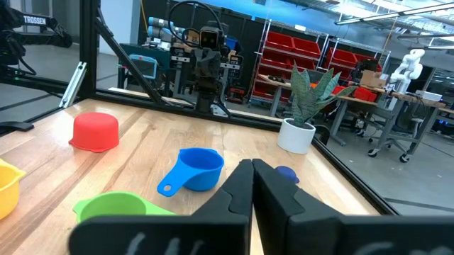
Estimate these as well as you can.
Q1. fingertips to the yellow cup at [11, 174], forward component along the approach axis only?
a: 5.5 in b: 15.3 in c: 9.2 in
A1. a

Q2. What move in the plane perpendicular to the gripper's axis makes the tool tip face the green cup at [115, 202] head-on?
a: 5.8 in right; 5.1 in down b: 5.8 in left; 5.1 in up c: 5.8 in left; 5.1 in down d: 5.8 in right; 5.1 in up
A2. c

Q3. Compute the distance along the gripper's forward axis from the finger tips to the red bowl at [95, 133].
a: 11.6 in b: 5.8 in
A3. a

Q4. L/R offset to the red bowl at [95, 133] from the tips?
a: 10.1 in right b: 10.1 in left
A4. b

